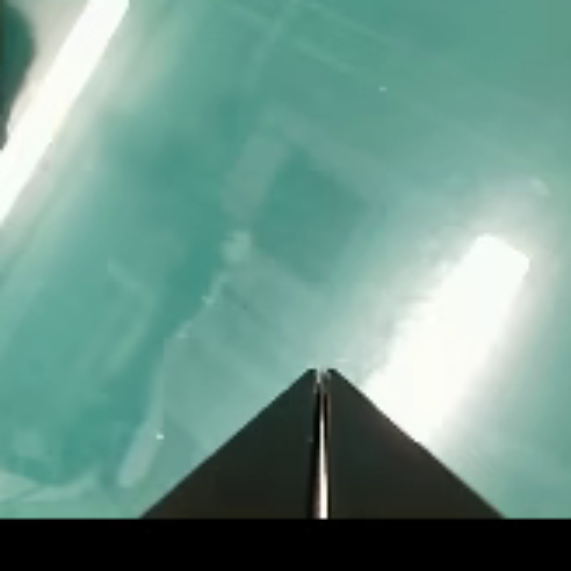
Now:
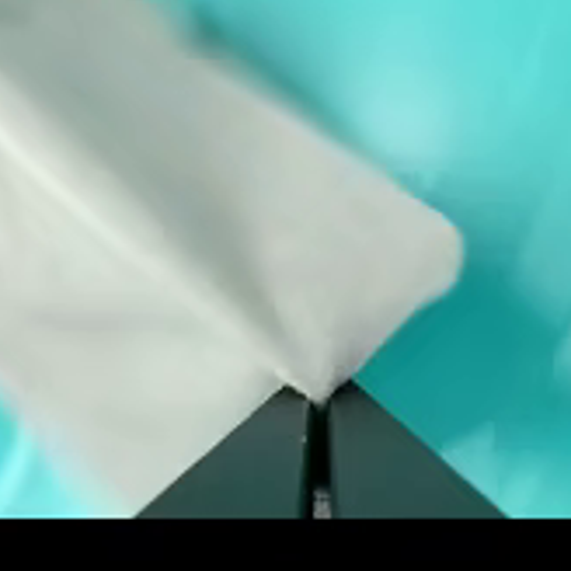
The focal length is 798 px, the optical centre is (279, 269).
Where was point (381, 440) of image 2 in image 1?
on the gripper
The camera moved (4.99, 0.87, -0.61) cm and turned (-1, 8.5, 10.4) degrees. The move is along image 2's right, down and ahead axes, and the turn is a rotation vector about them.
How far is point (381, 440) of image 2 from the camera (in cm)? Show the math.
In image 1: it moves with the camera, so can't triangulate
Depth by eye ≈ 15.5 cm
